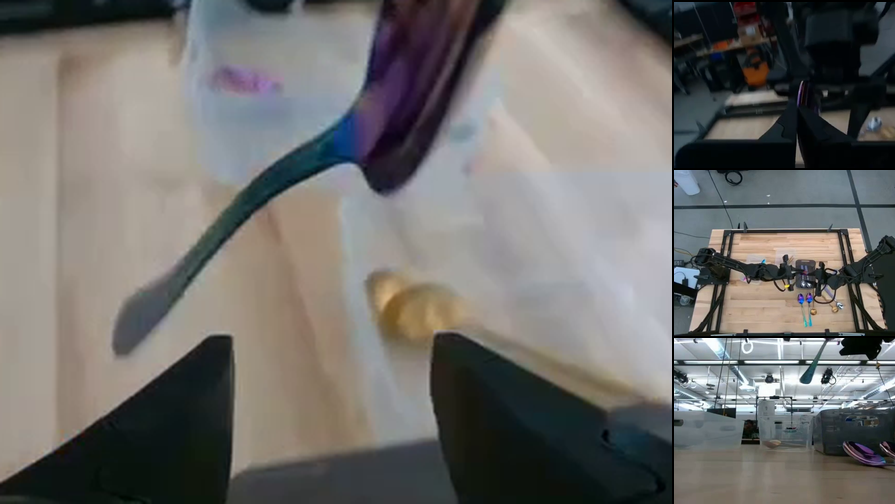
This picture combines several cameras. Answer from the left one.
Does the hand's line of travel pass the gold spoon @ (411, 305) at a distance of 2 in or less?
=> No
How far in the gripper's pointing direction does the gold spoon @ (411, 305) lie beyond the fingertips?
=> ~24.0 cm
